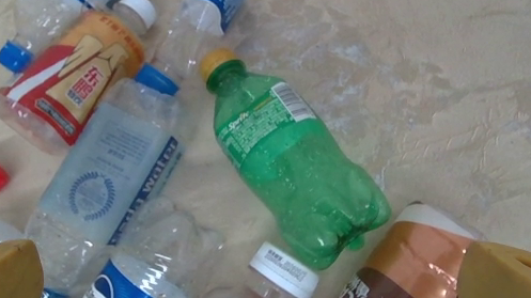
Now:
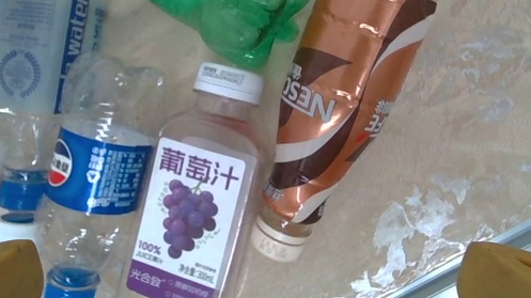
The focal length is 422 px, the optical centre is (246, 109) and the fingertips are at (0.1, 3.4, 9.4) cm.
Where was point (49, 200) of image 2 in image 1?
out of view
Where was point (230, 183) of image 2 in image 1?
out of view
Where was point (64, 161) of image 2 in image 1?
out of view
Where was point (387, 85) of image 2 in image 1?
out of view
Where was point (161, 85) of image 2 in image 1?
[218, 250]
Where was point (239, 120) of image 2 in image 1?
out of view
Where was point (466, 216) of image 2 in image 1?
out of view
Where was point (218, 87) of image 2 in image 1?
[277, 275]
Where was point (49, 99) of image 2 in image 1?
[109, 230]
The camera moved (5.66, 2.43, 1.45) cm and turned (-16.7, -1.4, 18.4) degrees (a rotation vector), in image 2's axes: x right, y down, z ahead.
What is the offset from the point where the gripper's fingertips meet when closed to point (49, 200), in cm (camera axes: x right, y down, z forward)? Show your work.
Match in image 1: out of view, so can't triangulate
Estimated depth ≈ 23.9 cm
Right of the camera = (x − centre x) × depth / focal length = (49 − 246) × 23.9 / 422 = -11.2 cm
Down from the camera = (y − centre y) × depth / focal length = (200 − 109) × 23.9 / 422 = 5.2 cm
From the fingertips = (right, down, depth) − fingertips = (-11.2, 5.2, 23.9) − (0.1, 3.4, 9.4) = (-11.3, 1.8, 14.5) cm
Is that point where the fingertips would close? no
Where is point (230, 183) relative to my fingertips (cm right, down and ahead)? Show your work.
Match in image 1: out of view, so can't triangulate
Estimated depth ≈ 23.2 cm
Right of the camera = (x − centre x) × depth / focal length = (230 − 246) × 23.2 / 422 = -0.9 cm
Down from the camera = (y − centre y) × depth / focal length = (183 − 109) × 23.2 / 422 = 4.1 cm
From the fingertips = (right, down, depth) − fingertips = (-0.9, 4.1, 23.2) − (0.1, 3.4, 9.4) = (-1.0, 0.7, 13.8) cm
Is that point where the fingertips would close? no
